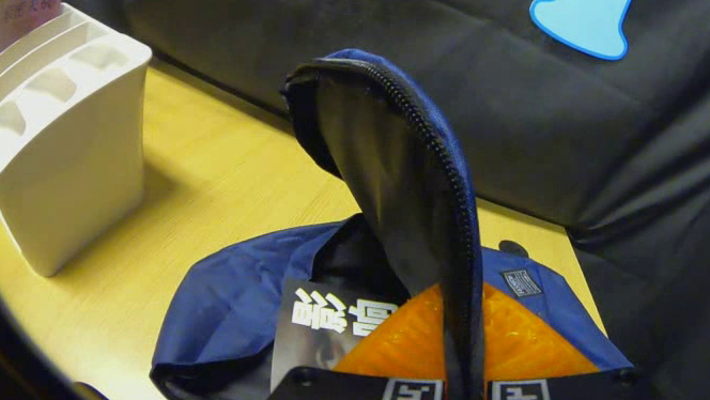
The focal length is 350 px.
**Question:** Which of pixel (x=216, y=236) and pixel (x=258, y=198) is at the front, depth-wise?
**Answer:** pixel (x=216, y=236)

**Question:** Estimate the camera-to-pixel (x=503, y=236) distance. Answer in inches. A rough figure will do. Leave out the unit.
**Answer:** 20

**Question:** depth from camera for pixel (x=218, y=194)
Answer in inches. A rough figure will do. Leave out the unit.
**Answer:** 17

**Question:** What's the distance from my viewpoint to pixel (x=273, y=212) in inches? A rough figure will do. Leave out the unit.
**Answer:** 17

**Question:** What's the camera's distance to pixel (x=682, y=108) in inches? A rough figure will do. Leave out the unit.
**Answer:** 14

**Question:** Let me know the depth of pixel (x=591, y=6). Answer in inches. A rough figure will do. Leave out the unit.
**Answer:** 12

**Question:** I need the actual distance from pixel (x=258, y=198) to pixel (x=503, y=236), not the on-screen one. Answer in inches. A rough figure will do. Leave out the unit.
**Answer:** 15

